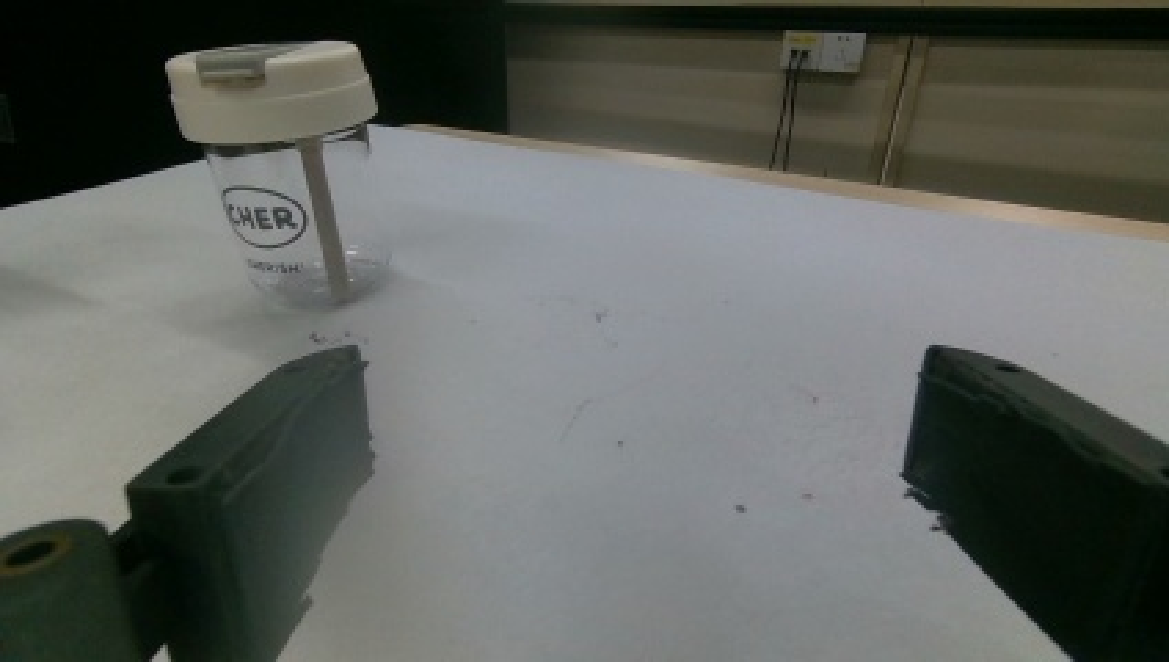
Question: Which is it in the photo: is the wide white cap @ (266, 92) to the left or to the right of the thin scratch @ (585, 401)?
Answer: Left.

Question: The wide white cap @ (266, 92) remains still. In the picture, must the thin scratch travel down or up to get to it?
Answer: Up.

Question: In this gripper camera view, is the wide white cap @ (266, 92) too wide to fit between fingers that open to 8 centimeters? Yes or no?
Answer: No.

